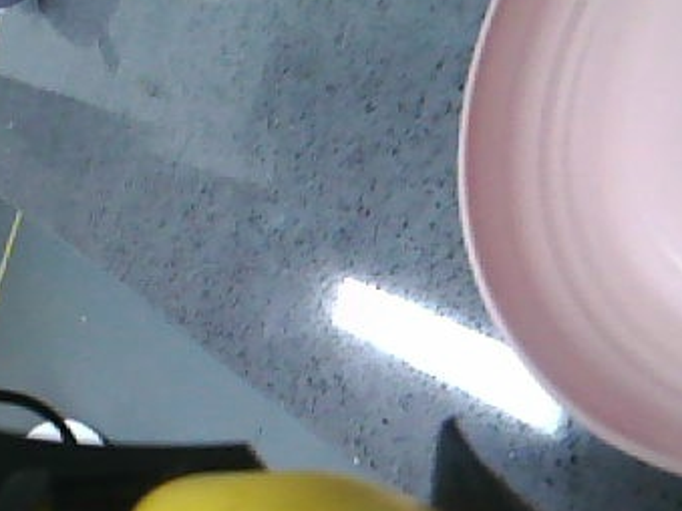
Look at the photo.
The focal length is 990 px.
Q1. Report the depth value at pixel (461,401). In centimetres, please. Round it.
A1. Approx. 32 centimetres

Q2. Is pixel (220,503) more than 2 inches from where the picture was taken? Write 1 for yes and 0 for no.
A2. 1

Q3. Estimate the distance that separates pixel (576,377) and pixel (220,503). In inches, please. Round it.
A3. Approx. 8 inches

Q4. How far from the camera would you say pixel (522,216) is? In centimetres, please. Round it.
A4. Approx. 29 centimetres

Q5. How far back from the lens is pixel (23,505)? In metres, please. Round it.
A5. Approx. 0.10 metres

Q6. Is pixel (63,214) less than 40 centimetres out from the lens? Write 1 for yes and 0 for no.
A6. 0

